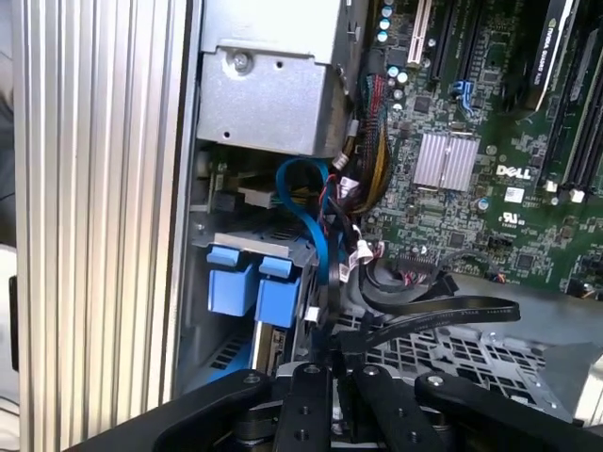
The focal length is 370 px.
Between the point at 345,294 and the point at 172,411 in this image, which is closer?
the point at 172,411

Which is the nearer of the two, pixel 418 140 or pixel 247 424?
pixel 247 424

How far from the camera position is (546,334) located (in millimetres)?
329

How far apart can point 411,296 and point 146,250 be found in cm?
27.6

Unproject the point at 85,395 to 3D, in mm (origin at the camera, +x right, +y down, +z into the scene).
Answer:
(-269, 206, 457)

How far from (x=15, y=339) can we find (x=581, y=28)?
32.02 inches

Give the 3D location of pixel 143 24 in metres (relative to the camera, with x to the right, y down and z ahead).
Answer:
(-0.154, -0.200, 0.357)

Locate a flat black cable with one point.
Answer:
[443,312]

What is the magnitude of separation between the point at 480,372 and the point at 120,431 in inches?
10.87

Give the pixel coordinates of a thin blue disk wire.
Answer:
(315, 229)

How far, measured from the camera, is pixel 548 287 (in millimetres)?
310

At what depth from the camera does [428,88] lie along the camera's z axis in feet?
0.977

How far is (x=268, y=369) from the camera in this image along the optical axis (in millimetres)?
226

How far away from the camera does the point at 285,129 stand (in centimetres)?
18.3

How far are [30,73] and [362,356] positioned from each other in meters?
0.453

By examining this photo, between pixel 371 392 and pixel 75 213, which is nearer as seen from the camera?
pixel 371 392

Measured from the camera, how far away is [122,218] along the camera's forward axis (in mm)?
403

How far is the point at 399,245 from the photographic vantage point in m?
0.326

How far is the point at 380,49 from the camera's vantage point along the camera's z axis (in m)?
0.288
